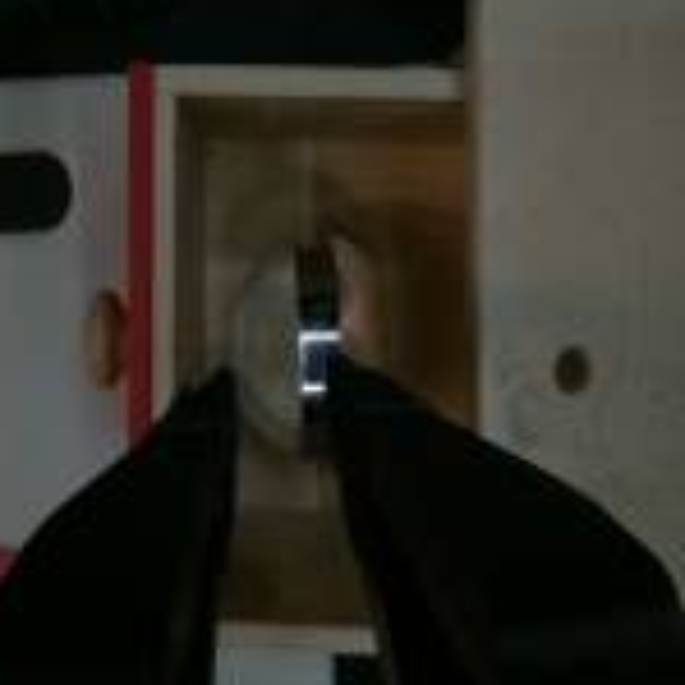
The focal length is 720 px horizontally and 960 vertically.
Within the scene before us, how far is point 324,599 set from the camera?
200 millimetres

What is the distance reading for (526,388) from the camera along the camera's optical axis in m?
0.17

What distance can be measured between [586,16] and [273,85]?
0.238ft

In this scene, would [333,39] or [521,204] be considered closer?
[521,204]

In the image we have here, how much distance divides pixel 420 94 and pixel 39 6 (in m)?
0.14

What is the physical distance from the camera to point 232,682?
28.1cm

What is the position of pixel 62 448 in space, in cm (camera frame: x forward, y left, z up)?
(26.7, 10.8, -3.1)

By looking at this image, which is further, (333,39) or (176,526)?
(333,39)

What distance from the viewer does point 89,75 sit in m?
0.26

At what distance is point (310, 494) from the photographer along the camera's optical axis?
0.27 meters

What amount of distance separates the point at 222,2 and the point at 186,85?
0.10 meters

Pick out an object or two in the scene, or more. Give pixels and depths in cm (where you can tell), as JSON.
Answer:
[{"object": "round metal cutter", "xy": [310, 324]}, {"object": "pale wooden box", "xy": [641, 241], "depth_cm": 17.4}]

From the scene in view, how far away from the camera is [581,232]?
0.17 meters

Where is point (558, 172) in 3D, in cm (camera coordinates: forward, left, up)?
(17.1, -4.9, 2.9)

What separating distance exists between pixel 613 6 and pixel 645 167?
28 millimetres

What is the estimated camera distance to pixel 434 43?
0.910 feet

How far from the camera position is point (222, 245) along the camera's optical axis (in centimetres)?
26.4

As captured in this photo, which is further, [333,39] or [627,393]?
[333,39]
